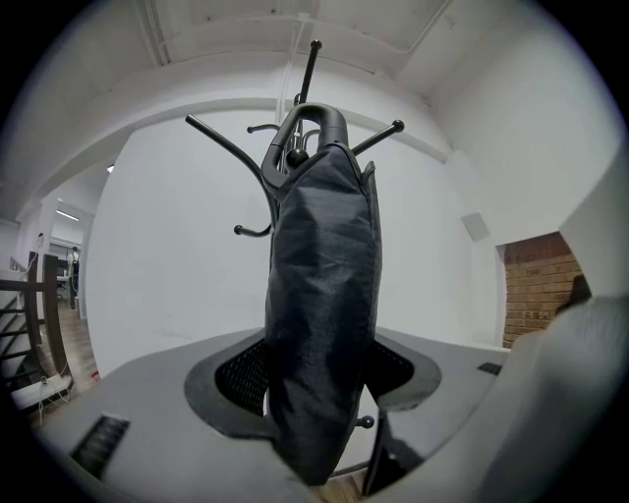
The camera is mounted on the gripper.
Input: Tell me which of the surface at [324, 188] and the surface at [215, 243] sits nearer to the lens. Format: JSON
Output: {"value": "surface at [324, 188]"}
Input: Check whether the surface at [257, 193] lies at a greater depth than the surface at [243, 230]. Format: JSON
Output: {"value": true}
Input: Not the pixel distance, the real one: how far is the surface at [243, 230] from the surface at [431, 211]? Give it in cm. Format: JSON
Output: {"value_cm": 98.7}
